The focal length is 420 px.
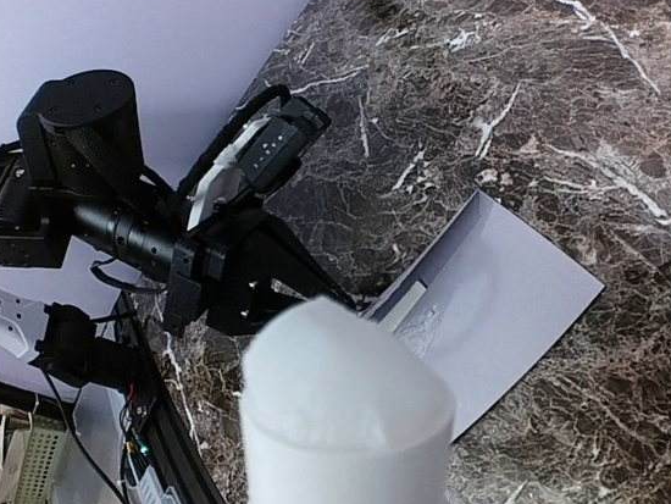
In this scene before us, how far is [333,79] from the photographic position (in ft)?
1.500

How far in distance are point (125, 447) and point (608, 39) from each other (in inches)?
26.07

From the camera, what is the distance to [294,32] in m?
0.614

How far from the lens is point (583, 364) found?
0.590 ft

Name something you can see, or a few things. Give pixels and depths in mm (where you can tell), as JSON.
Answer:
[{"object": "white glue stick", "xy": [345, 438]}, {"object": "envelope", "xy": [503, 297], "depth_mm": 226}]

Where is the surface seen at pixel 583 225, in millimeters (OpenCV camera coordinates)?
(140, -15, 207)

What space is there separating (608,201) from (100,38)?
66.4 cm

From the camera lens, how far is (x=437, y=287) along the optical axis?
10.24 inches

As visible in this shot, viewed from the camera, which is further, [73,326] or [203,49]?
[203,49]

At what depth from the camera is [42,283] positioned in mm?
581

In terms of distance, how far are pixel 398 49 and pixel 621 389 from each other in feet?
1.219

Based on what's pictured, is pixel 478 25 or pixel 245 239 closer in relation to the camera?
pixel 245 239

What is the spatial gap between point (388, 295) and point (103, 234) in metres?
0.195

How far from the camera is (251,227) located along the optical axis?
0.795ft

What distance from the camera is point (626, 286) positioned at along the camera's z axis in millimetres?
179

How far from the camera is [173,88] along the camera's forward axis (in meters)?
0.599

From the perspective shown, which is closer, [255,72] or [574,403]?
[574,403]

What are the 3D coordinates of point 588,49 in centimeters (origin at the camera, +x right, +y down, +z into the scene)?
(18.3, -14.8, 24.1)
